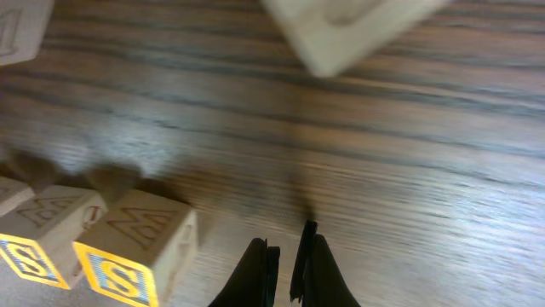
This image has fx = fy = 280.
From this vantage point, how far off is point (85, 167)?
About 4.8 in.
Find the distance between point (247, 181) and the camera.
Approximately 4.0 in.
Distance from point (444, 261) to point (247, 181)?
They're about 2.9 in apart.
